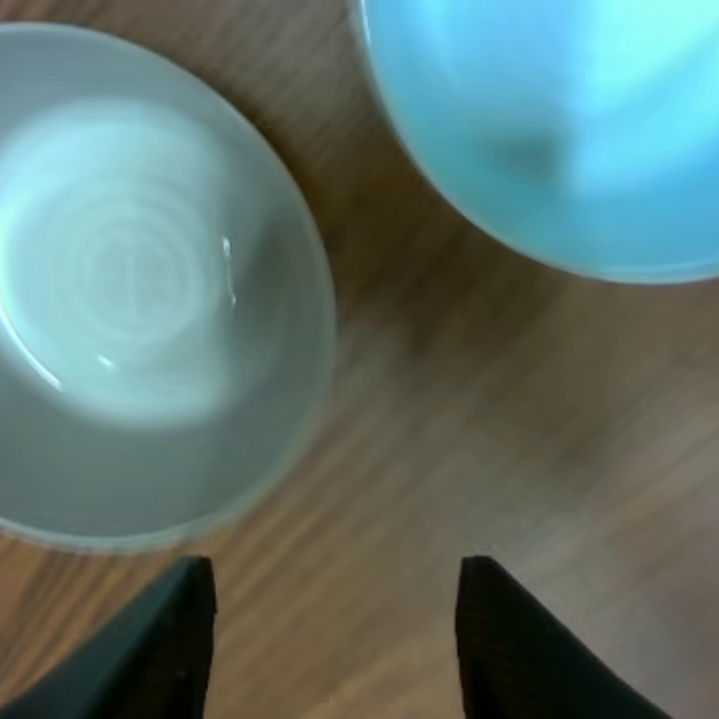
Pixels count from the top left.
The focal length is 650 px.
The arm brings its fingertips to the bowl at (70, 290) by translating the gripper 0.07 m left, 0.01 m up and 0.11 m forward.
